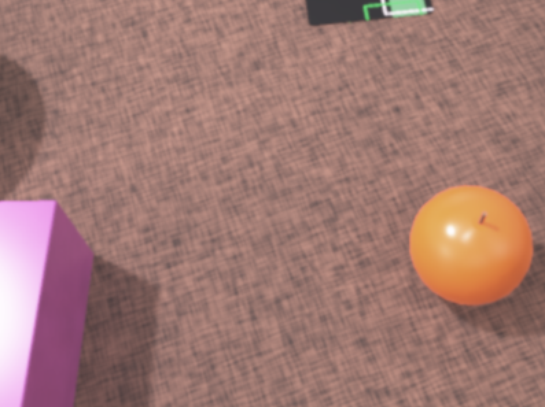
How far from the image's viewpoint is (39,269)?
1.155ft

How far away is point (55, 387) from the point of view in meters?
0.37

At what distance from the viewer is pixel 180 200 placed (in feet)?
1.46

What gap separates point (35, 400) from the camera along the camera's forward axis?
340 mm

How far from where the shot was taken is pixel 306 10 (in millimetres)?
502

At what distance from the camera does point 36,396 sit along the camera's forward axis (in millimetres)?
342

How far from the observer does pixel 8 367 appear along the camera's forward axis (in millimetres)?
332

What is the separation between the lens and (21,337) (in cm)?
33.8
